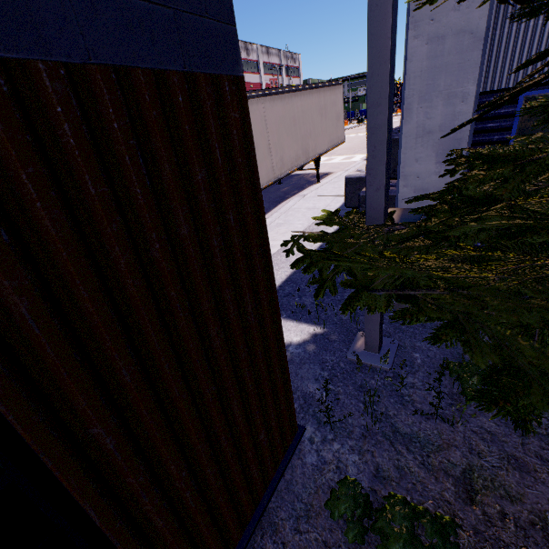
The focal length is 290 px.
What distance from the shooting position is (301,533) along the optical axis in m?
2.21

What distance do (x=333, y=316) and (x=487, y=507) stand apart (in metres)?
2.57

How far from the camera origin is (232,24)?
56.7 inches

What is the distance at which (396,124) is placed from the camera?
49.1 metres

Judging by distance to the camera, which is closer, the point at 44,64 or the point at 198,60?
the point at 44,64

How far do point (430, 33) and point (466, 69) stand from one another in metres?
0.69

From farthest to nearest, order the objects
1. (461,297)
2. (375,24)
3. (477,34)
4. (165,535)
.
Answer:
1. (477,34)
2. (375,24)
3. (165,535)
4. (461,297)

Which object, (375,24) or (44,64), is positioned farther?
(375,24)

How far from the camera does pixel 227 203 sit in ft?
5.17

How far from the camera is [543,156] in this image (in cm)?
171

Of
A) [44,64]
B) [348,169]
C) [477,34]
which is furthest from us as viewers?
[348,169]

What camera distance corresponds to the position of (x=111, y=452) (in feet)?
3.84

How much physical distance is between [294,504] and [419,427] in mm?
1351

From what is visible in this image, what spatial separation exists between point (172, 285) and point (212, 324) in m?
0.37

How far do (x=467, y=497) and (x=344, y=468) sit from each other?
37.3 inches

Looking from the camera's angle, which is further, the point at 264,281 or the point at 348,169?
the point at 348,169

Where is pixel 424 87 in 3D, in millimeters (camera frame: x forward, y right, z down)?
(4217, 2170, -2692)

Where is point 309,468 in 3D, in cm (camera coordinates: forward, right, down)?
(262, 32, 177)

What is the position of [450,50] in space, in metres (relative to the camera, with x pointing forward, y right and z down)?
(3.91, 2.35, -2.99)

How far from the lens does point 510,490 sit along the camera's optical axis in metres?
2.25

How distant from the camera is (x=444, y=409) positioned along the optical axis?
285 centimetres

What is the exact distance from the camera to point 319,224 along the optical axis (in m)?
3.01

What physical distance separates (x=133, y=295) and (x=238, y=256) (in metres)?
0.68
